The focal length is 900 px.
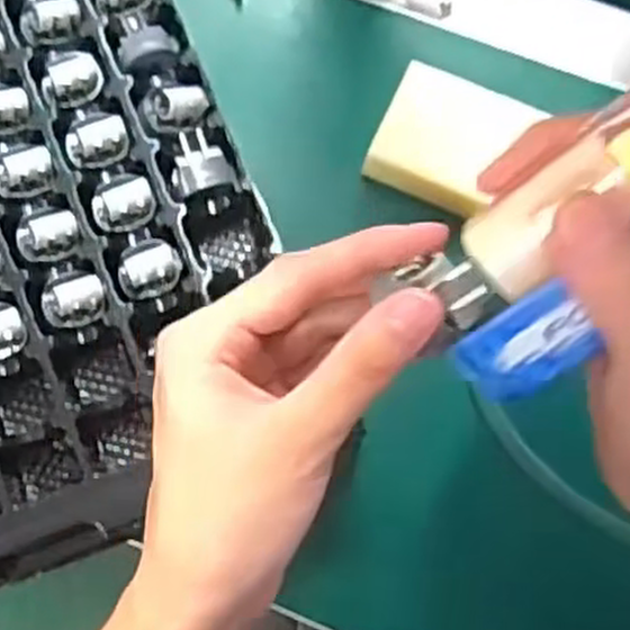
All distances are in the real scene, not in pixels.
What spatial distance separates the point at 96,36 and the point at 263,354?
206 mm

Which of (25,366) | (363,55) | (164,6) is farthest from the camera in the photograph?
(363,55)

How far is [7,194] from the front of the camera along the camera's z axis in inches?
15.81

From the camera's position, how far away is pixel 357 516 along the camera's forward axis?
0.45m

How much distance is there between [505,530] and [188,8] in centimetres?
30.0

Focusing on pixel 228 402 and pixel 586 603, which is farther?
pixel 586 603

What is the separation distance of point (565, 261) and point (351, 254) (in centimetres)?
6.1

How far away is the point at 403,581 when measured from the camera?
17.20 inches

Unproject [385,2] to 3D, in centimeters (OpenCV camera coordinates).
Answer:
(3.2, -15.9, 50.3)

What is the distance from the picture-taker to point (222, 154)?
41.8cm

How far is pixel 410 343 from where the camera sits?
0.26 m

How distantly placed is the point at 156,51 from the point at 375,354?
23.2 centimetres

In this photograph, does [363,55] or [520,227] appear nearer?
[520,227]

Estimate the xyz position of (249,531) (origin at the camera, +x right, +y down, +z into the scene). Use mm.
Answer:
(-19, 61, 251)

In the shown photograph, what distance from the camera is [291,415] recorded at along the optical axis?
25.7 cm

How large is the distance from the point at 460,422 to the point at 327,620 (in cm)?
11.5

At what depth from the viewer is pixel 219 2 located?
48.0 cm

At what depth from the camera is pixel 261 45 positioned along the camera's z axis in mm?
481

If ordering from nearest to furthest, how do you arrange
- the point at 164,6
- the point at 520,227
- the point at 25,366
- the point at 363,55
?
1. the point at 520,227
2. the point at 25,366
3. the point at 164,6
4. the point at 363,55

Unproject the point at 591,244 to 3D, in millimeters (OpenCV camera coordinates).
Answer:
(64, -16, 236)

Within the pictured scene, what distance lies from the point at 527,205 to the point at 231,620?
0.457 ft

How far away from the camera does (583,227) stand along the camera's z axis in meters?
0.24

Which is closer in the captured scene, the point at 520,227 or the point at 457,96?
the point at 520,227
